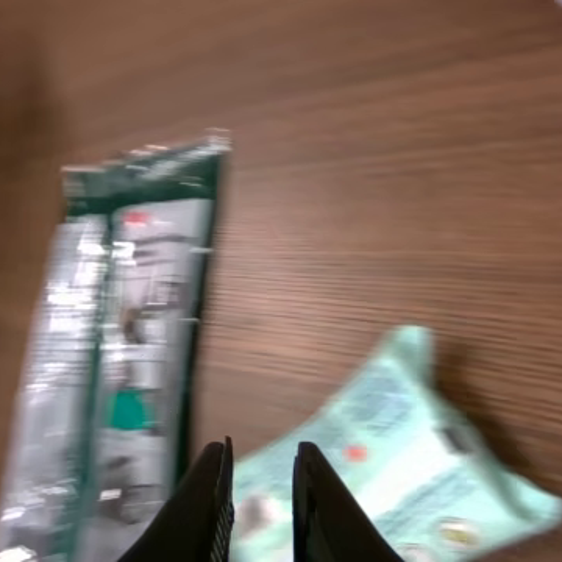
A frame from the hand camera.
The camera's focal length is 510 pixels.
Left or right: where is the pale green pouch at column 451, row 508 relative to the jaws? Right
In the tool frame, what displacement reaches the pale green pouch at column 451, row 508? Right: 2.5 in / down: 2.7 in / forward: 2.0 in
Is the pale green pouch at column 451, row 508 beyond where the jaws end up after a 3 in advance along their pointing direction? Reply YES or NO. NO
